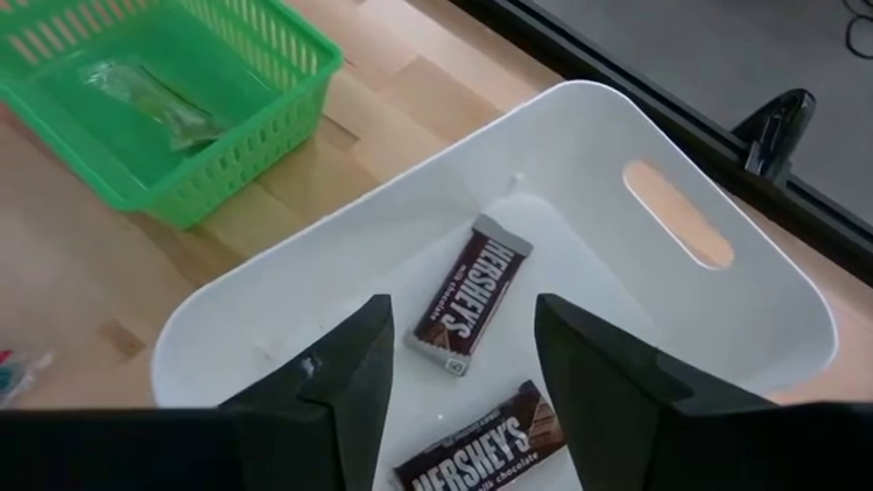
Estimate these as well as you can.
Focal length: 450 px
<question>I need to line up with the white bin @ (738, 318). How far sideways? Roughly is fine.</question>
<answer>11 centimeters to the right</answer>
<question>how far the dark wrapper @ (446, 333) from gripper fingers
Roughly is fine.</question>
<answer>10 centimeters</answer>
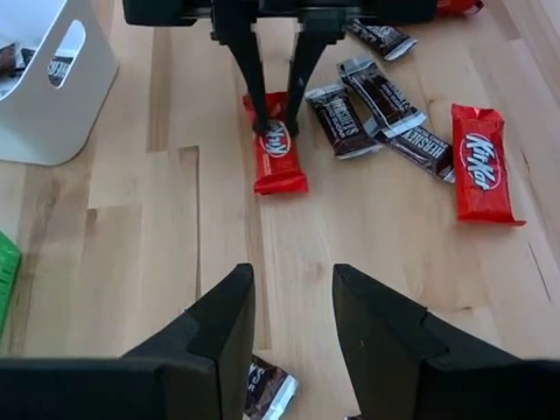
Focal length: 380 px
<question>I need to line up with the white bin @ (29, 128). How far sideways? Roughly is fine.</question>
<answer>17 centimeters to the left</answer>
